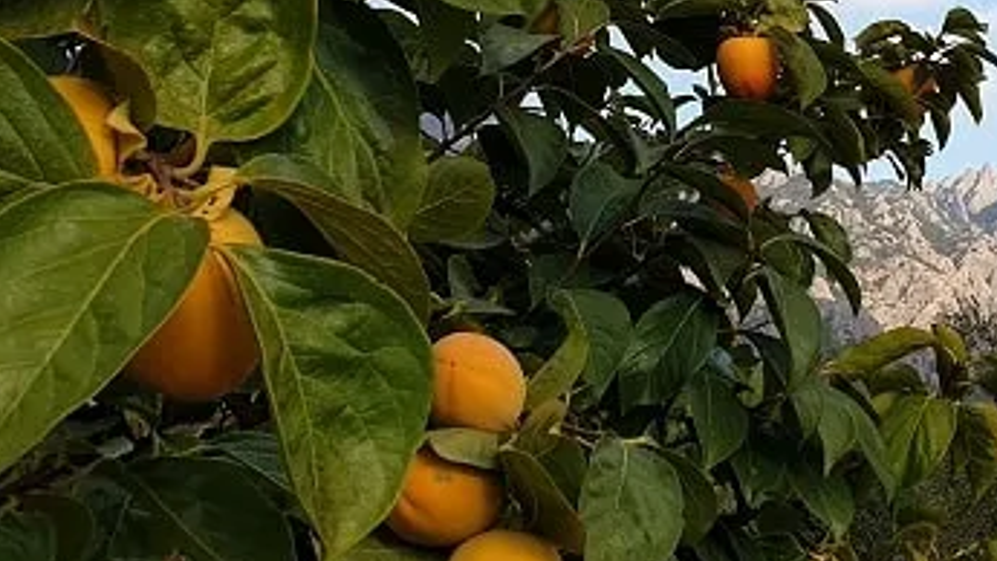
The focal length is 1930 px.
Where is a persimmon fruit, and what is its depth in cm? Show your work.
Pixel: (203, 328)
Opposite edges: (174, 400), (244, 218)
Size in pixels = sqrt((244 - 174)^2 + (400 - 218)^2) = 195 px
Actual size: about 7.0 cm
Depth = focal length * actual size / size in pixels = 1930 * 7.0 / 195 = 69.3 cm
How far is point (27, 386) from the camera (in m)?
0.60
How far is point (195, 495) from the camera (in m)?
0.83
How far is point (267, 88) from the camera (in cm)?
71.3
